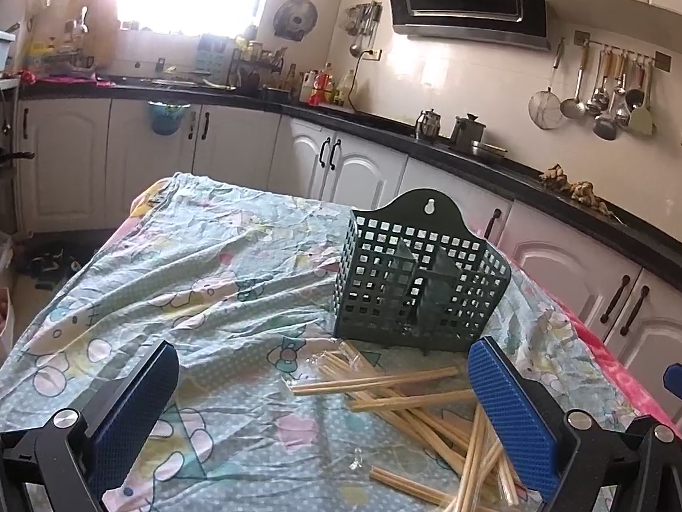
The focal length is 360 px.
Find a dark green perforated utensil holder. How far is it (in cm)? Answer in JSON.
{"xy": [420, 281], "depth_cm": 35.4}
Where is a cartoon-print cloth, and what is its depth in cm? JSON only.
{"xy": [250, 505], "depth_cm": 18.0}
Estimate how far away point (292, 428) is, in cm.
24.8
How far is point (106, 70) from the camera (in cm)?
149.4
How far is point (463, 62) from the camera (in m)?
1.431
